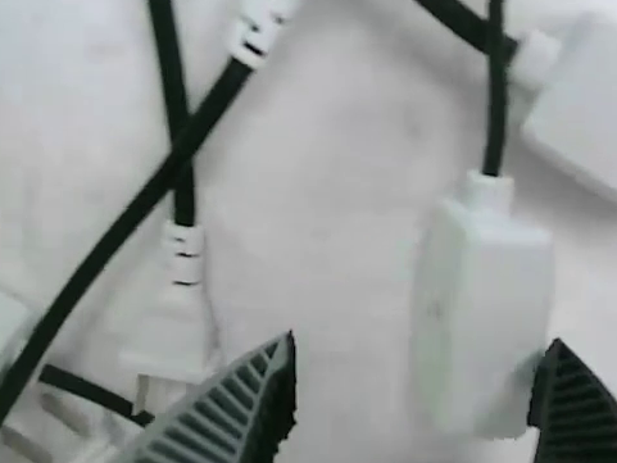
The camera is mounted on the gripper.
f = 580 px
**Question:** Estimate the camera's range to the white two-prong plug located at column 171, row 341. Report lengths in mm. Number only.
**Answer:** 138

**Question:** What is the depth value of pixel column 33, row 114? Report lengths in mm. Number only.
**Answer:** 119

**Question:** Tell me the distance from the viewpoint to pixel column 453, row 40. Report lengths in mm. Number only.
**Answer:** 111

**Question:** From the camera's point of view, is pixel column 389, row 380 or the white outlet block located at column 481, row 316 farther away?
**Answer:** pixel column 389, row 380

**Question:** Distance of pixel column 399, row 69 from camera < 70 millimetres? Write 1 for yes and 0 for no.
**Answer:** 0

